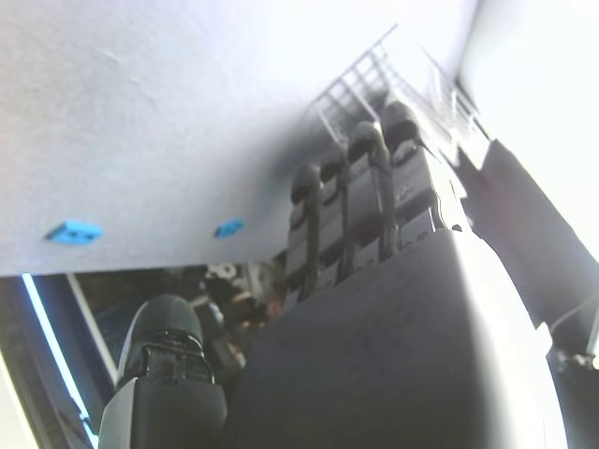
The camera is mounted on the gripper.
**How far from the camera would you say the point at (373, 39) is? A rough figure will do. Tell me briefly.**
The point at (373, 39) is at a depth of 33cm.

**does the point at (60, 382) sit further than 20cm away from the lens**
Yes.

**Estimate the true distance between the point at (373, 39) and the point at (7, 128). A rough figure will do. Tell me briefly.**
A straight line from the point at (373, 39) to the point at (7, 128) would be 33cm long.

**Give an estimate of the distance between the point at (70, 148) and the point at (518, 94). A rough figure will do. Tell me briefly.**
Measured point to point, the point at (70, 148) and the point at (518, 94) are 54cm apart.

